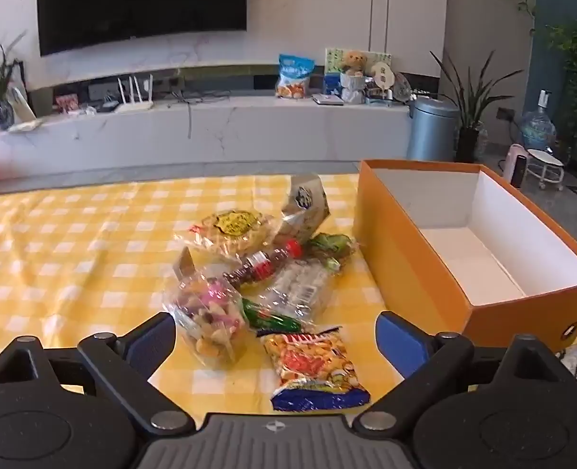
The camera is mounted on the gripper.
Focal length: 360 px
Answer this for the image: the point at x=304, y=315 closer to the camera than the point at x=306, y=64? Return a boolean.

true

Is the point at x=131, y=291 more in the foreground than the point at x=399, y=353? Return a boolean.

false

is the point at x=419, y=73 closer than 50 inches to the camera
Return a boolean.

false

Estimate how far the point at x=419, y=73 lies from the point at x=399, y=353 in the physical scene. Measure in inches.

86.7 inches

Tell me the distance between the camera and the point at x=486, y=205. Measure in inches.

19.7 inches

